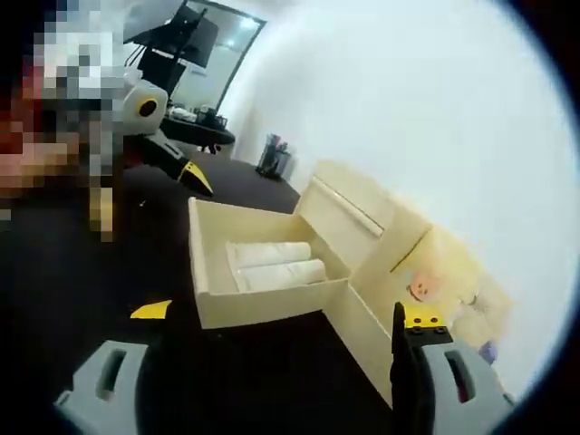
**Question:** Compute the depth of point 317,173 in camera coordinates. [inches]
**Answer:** Approximately 9.7 inches.

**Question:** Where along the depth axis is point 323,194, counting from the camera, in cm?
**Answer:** Approximately 23.3 centimetres.

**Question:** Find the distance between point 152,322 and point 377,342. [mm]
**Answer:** Approximately 181 millimetres.

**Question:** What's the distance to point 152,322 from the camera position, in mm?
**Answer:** Approximately 61 millimetres.

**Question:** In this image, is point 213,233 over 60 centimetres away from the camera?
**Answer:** No.

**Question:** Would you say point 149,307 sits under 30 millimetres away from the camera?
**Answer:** No.

